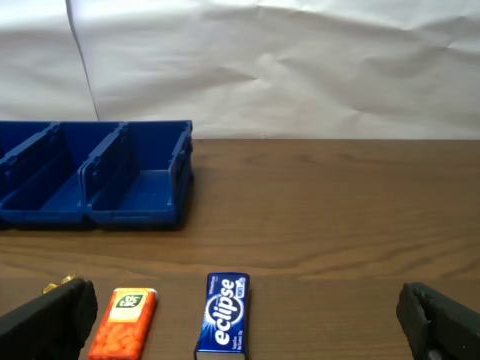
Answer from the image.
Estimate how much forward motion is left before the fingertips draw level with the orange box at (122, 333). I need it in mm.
Estimated 93 mm.

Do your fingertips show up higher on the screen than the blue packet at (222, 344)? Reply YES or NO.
YES.

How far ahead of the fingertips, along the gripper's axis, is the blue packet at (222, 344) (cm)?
That'd be 8.1 cm.

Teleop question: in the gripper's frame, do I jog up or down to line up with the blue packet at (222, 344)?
Shift down.

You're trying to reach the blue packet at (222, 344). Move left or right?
My answer: left.

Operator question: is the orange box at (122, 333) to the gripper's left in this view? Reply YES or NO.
YES

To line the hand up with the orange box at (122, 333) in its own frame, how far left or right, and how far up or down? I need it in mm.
The gripper should go 102 mm left and 151 mm down.

